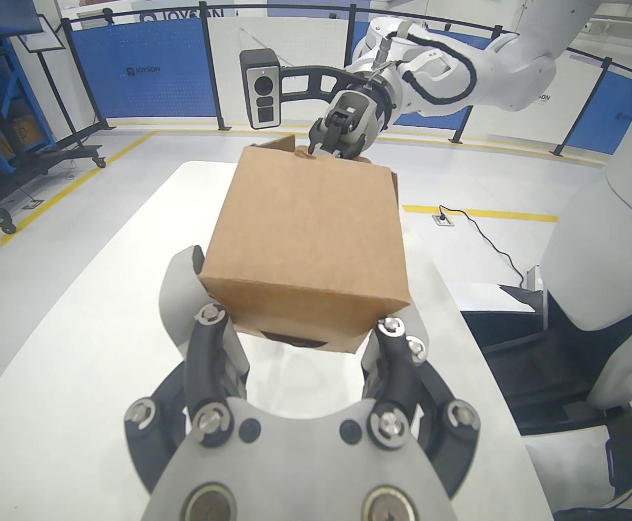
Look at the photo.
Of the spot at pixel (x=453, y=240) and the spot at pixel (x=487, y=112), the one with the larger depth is the spot at pixel (x=487, y=112).
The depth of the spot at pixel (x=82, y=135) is eight feet.
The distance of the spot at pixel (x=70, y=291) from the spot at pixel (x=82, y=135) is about eleven feet.
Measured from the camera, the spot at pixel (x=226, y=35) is seven feet away.
